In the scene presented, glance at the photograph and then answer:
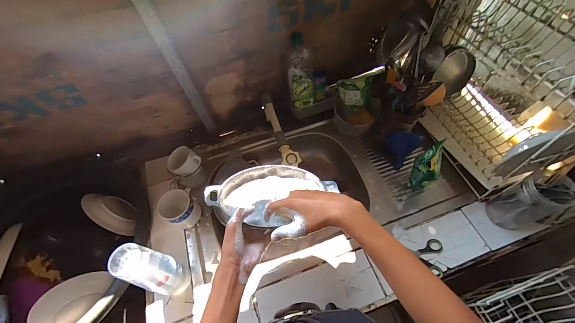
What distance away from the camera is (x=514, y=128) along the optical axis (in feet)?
2.41

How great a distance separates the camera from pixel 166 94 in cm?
69.6

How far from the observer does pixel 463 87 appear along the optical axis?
83.1 cm

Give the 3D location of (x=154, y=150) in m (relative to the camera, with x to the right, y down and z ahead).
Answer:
(-0.467, -0.039, 0.884)

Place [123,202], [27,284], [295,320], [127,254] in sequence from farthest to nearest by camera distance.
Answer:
[123,202], [27,284], [127,254], [295,320]

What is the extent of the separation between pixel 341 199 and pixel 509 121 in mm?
710

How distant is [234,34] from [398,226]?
2.170 ft

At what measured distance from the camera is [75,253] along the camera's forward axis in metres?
0.66

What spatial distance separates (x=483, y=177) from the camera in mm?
659

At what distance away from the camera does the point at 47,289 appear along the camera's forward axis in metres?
0.61

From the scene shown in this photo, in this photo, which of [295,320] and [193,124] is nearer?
[295,320]

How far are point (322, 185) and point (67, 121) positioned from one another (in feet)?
2.35

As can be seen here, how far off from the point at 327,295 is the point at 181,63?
2.179 ft

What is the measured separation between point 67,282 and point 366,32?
1.06 m

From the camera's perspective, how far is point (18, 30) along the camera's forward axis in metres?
0.47

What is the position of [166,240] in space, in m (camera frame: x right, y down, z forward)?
(-0.339, 0.222, 0.702)

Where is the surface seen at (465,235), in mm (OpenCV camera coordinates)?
(467, 193, 658)

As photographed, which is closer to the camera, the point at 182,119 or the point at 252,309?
the point at 252,309

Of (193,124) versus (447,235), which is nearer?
(447,235)

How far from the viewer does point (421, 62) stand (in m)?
0.69

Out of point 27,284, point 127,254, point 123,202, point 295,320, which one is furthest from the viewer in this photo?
point 123,202

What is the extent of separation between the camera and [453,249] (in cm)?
64.3

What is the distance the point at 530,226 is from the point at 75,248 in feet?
3.90
